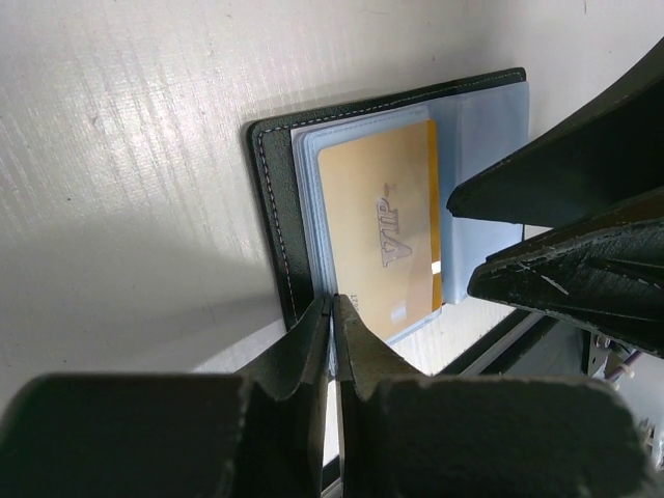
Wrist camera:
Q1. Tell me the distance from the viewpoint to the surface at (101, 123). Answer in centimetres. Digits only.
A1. 9.7

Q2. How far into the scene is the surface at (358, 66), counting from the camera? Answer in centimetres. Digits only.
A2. 14.1

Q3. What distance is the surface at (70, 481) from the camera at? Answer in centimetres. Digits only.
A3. 2.8

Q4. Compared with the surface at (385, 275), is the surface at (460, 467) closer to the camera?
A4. Yep.

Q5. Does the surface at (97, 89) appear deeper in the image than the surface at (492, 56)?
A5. Nope.

